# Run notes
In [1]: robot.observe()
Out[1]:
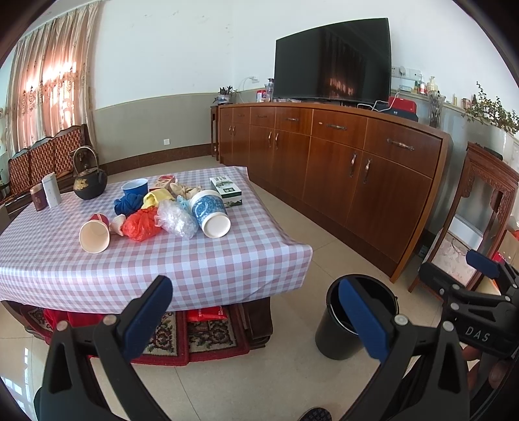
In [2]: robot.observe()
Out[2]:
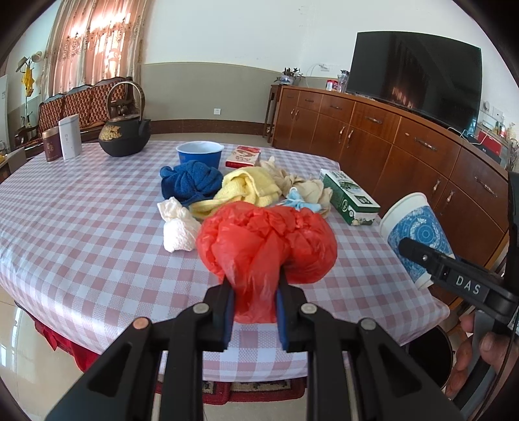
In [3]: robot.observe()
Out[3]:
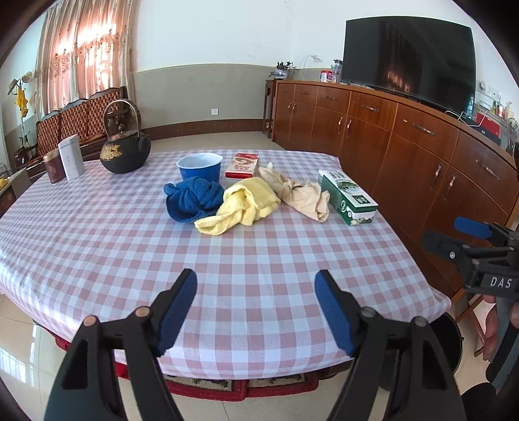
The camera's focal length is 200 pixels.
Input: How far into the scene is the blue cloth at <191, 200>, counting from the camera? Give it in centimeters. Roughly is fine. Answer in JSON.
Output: {"result_cm": 28}
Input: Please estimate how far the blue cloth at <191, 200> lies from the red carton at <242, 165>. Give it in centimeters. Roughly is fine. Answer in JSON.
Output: {"result_cm": 15}
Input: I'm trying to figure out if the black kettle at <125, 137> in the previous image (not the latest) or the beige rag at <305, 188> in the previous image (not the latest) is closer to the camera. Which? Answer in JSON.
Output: {"result": "beige rag"}
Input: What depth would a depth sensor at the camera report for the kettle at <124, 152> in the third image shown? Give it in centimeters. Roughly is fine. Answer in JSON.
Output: {"result_cm": 38}
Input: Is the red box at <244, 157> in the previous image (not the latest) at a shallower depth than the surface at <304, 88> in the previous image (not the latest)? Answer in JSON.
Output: {"result": true}
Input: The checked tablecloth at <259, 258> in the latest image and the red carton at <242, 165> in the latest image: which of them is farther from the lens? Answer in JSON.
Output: {"result": "red carton"}
